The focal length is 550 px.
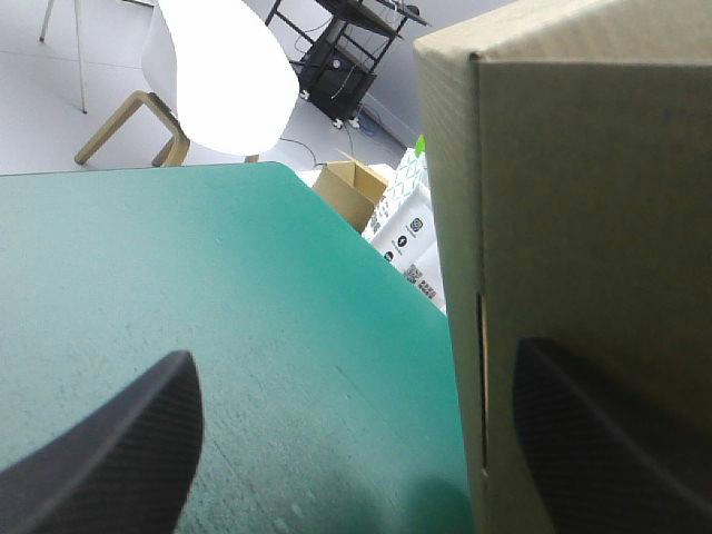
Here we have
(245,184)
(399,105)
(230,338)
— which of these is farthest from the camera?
(399,105)

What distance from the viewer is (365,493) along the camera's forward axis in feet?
1.654

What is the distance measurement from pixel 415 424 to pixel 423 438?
18 mm

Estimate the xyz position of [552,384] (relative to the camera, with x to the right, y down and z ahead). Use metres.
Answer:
(0.036, 0.026, 0.099)

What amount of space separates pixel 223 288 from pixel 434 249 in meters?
0.535

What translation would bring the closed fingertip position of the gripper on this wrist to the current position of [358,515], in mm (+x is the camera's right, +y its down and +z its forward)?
(4, 208, 361)

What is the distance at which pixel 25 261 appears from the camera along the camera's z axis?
481 millimetres

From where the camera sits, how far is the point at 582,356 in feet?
0.365

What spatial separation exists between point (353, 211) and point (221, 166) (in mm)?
586

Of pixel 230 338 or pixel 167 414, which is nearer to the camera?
pixel 167 414

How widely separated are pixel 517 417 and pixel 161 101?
74.99 inches

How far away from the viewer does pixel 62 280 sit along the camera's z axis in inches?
19.26

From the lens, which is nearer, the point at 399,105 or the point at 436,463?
the point at 436,463

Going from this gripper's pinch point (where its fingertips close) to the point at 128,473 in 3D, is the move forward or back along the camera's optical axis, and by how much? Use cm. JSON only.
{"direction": "back", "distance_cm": 3.5}

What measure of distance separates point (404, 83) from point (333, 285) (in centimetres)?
437.7

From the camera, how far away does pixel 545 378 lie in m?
0.102

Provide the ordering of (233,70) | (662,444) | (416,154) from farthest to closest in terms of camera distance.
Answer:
(233,70)
(416,154)
(662,444)

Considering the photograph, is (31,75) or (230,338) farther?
(31,75)

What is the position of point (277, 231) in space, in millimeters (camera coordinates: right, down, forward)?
(-106, -11, 783)

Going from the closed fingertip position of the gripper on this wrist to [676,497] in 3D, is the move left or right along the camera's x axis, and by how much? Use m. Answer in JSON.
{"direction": "right", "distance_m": 0.036}

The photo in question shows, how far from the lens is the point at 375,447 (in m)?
0.558

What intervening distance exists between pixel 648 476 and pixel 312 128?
4.092 m

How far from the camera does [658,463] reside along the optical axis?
0.071 meters

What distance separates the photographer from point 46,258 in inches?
19.61

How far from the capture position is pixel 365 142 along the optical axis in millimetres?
4583

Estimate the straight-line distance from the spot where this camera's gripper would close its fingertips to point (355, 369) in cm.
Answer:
53.3

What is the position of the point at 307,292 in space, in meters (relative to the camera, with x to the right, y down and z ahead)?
(-0.057, 0.068, 0.708)
